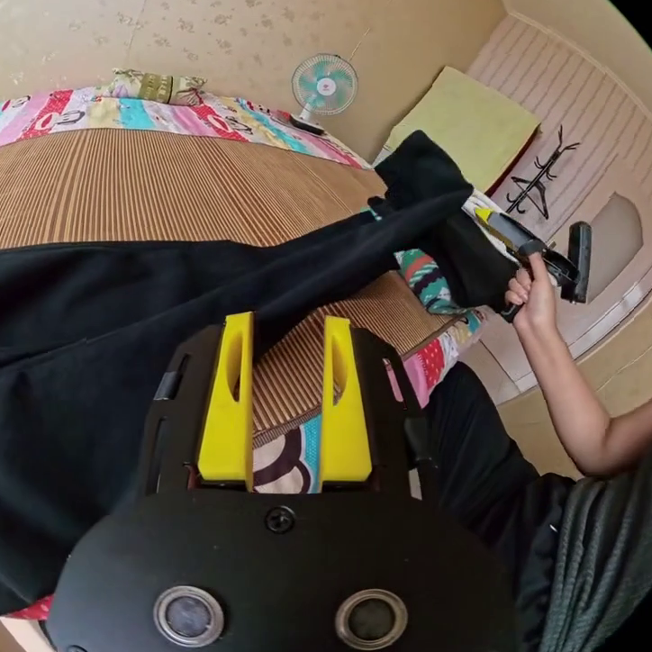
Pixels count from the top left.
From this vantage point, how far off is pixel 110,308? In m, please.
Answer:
0.221 metres
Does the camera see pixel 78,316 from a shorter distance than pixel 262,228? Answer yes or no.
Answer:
yes
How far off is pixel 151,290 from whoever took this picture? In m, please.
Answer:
0.265 metres
